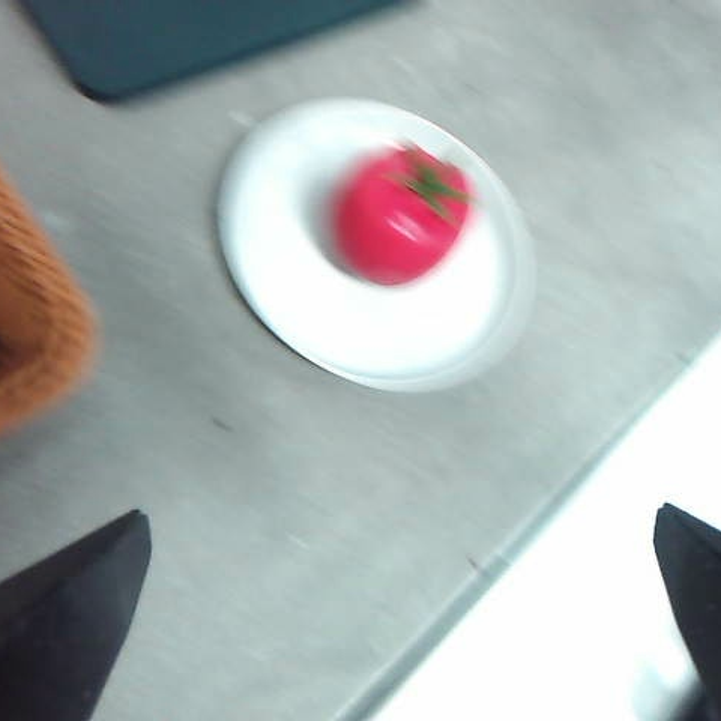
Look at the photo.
hand lateral shift for the tomato (metres; count right as positive): -0.005
Image-frame vertical shift to point the jaws at the tomato: up
jaw tips to the tomato forward along the tool axis (metres): 0.265
